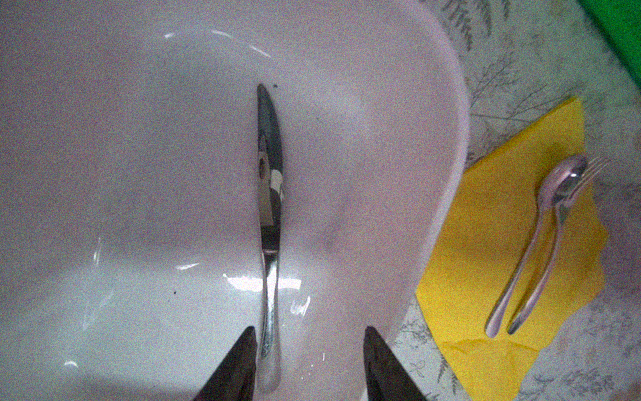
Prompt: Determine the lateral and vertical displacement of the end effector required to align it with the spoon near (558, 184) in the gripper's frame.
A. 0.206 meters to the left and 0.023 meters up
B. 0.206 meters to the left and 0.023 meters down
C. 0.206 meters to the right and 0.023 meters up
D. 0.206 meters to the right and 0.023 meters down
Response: C

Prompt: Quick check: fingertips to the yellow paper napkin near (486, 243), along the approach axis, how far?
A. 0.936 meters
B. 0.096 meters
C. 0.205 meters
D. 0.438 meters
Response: B

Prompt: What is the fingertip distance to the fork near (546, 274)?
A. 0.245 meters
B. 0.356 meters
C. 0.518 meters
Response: A

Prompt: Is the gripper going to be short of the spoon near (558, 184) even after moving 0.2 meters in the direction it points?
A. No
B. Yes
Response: A

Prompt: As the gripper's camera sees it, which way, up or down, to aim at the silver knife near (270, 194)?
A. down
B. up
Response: B

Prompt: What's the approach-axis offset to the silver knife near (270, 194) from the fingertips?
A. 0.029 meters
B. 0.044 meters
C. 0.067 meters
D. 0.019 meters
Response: C

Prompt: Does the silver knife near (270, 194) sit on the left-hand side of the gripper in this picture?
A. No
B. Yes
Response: B

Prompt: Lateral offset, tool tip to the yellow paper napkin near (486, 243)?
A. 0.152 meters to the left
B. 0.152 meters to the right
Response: B

